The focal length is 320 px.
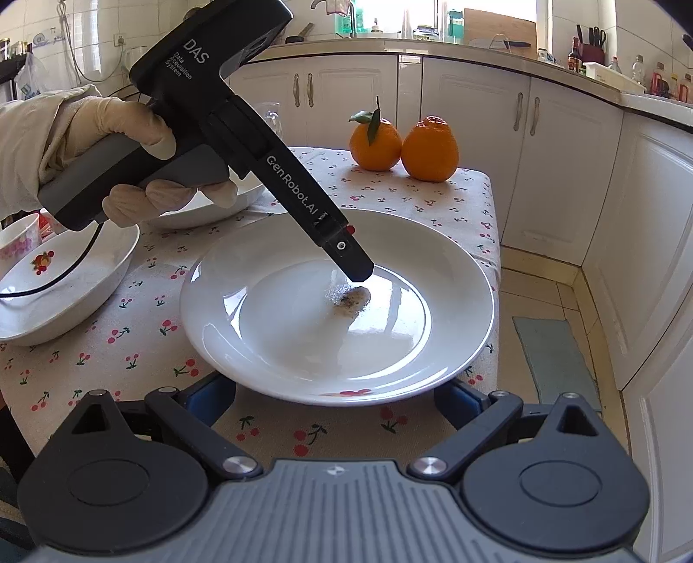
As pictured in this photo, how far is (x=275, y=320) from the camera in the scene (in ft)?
0.544

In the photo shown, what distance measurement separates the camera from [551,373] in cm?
77.8

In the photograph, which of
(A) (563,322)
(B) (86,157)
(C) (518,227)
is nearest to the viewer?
(B) (86,157)

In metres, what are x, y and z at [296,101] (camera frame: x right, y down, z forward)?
(-0.156, -0.780, 1.110)

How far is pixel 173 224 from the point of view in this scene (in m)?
0.277

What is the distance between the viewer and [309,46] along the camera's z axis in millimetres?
918

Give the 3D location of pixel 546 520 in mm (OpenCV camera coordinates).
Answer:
(35, 37, 36)

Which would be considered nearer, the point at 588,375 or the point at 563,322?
the point at 588,375

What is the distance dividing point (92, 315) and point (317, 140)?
1.186m

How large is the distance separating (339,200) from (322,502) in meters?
0.339

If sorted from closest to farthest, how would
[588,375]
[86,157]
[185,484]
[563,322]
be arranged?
1. [185,484]
2. [86,157]
3. [588,375]
4. [563,322]

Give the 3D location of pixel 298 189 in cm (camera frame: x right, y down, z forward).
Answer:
(-1.7, -5.0, 14.2)

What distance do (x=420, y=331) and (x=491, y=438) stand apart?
0.312 ft

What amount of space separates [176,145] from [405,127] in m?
1.088

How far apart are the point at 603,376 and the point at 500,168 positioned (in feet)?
2.552

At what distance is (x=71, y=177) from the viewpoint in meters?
0.132

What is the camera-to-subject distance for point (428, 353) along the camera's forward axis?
5.56 inches

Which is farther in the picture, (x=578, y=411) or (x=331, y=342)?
(x=331, y=342)

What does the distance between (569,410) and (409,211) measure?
28.5 cm

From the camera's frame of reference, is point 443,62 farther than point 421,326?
Yes

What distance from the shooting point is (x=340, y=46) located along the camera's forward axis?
88.5 centimetres

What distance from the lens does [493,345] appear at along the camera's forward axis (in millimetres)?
181

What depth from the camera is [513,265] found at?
116.7 cm
